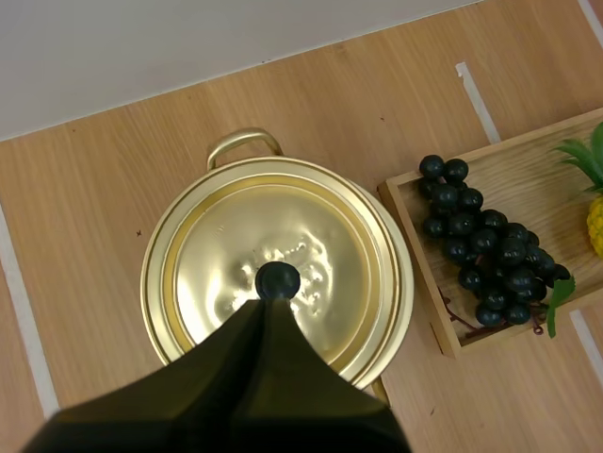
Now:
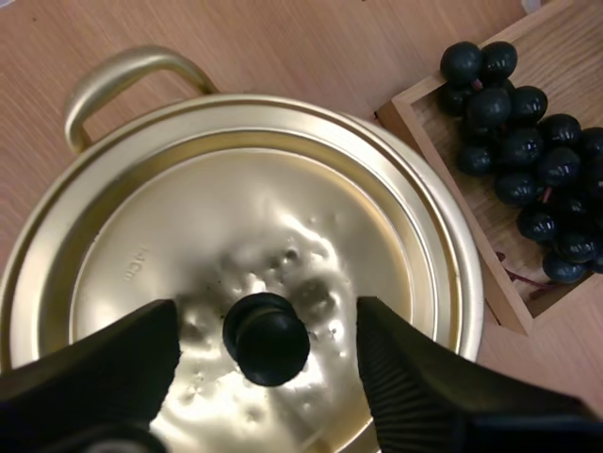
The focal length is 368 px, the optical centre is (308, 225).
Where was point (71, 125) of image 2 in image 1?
[211, 157]
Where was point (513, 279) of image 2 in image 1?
[453, 318]
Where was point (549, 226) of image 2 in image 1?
[476, 280]
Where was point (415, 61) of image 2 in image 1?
[410, 161]
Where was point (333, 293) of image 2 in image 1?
[320, 274]
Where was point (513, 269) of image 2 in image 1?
[455, 312]
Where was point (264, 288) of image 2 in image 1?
[283, 259]
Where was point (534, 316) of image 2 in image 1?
[462, 345]
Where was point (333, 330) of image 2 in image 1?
[315, 296]
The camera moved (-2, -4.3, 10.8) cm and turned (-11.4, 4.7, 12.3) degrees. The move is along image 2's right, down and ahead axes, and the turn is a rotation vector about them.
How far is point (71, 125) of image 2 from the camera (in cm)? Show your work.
Same point in image 1: (211, 157)
Lens distortion: small
With the camera's turn undone = (211, 157) rotated by (11.4, -4.7, -12.3) degrees = (150, 103)
Shift in x = 150 - 71 = 79 px
Pixels from centre = 150 - 308 = -158 px
Depth = (focal length * move right - pixels from centre * move ahead) / shift = (368 * (-2) - (-158) * 10.8) / 79 = (-736 - (-1706.4)) / 79 = 970.4 / 79 = 12.3 cm
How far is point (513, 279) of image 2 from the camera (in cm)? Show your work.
Same point in image 1: (453, 318)
Lens distortion: small
With the camera's turn undone = (453, 318) rotated by (11.4, -4.7, -12.3) degrees = (424, 214)
Shift in x = 424 - 513 = -89 px
Pixels from centre = 424 - 308 = 116 px
Depth = (focal length * move right - pixels from centre * move ahead) / shift = (368 * (-2) - 116 * 10.8) / (-89) = (-736 - 1252.8) / (-89) = -1988.8 / (-89) = 22.3 cm
